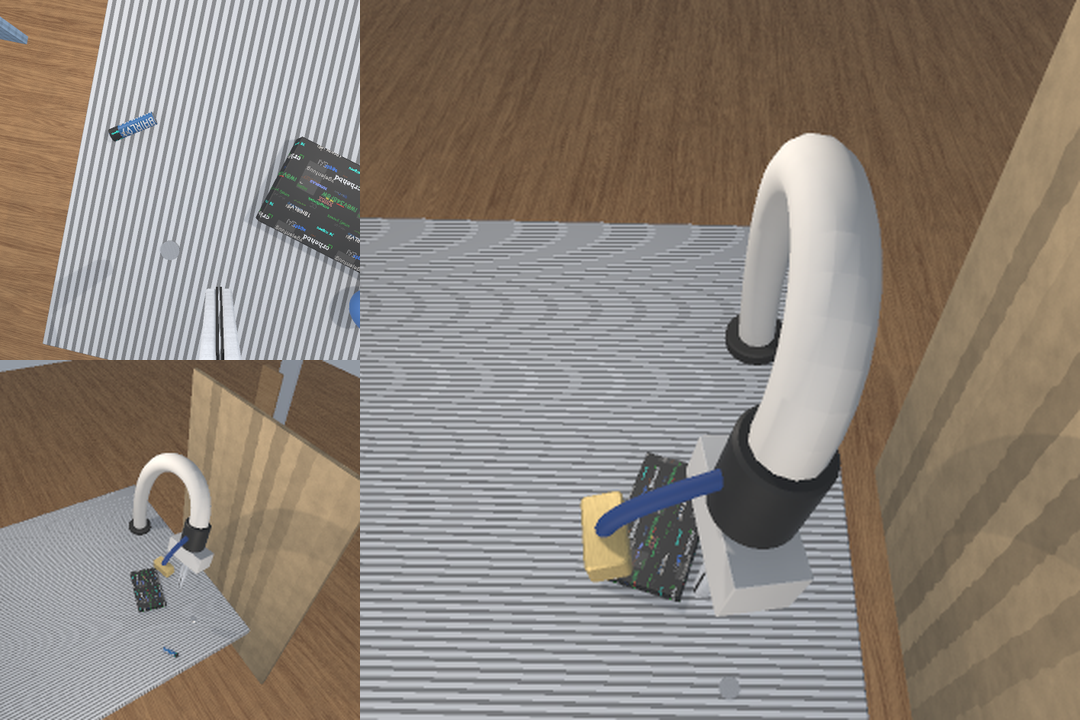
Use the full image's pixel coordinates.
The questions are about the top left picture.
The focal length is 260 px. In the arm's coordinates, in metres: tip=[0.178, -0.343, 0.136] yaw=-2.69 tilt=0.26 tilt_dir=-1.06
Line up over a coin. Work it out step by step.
Coin: pixel (169, 250)
Where the gripper would land: (220, 233)
Gap right in the picture ≈ -0.056 m
Gap up in the picture ≈ -0.017 m
Picture right, in the arm's axes = (cos(yaw), sin(yaw)) = (cos(-2.69), sin(-2.69)) = (-0.900, -0.436)
Picture up, in the arm's axes = (-sin(yaw), cos(yaw)) = (0.436, -0.900)
Move = gap right · picture right + gap up · picture up = -0.056 · (-0.900, -0.436) + (-0.017) · (0.436, -0.900) = (0.043, 0.040) m
Target = tip + move = (0.178, -0.343) + (0.043, 0.040) = (0.221, -0.303) m
Length of the move = √(0.043² + 0.040²) = 0.059 m
Lined up to begin with (within 0.02 m)? 0.059 ≥ 0.02, so no
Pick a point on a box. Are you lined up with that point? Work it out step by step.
Box: pixel (351, 214)
Where the gripper would land: (220, 233)
Gap right in the picture ≈ 0.129 m
Gap up in the picture ≈ 0.022 m
Picture right, in the arm's axes = (cos(yaw), sin(yaw)) = (cos(-2.69), sin(-2.69)) = (-0.900, -0.436)
Picture up, in the arm's axes = (-sin(yaw), cos(yaw)) = (0.436, -0.900)
Move = gap right · picture right + gap up · picture up = 0.129 · (-0.900, -0.436) + 0.022 · (0.436, -0.900) = (-0.107, -0.076) m
Target = tip + move = (0.178, -0.343) + (-0.107, -0.076) = (0.071, -0.419) m
Length of the move = √((-0.107)² + (-0.076)²) = 0.131 m
Lined up (within 0.02 m)? 0.131 ≥ 0.02, so no
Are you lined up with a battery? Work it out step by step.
Battery: pixel (133, 127)
Where the gripper would land: (220, 233)
Gap right in the picture ≈ -0.088 m
Gap up in the picture ≈ 0.116 m
Picture right, in the arm's axes = (cos(yaw), sin(yaw)) = (cos(-2.69), sin(-2.69)) = (-0.900, -0.436)
Picture up, in the arm's axes = (-sin(yaw), cos(yaw)) = (0.436, -0.900)
Move = gap right · picture right + gap up · picture up = -0.088 · (-0.900, -0.436) + 0.116 · (0.436, -0.900) = (0.130, -0.066) m
Target = tip + move = (0.178, -0.343) + (0.130, -0.066) = (0.308, -0.409) m
Length of the move = √(0.130² + (-0.066)²) = 0.146 m
Lined up (within 0.02 m)? 0.146 ≥ 0.02, so no
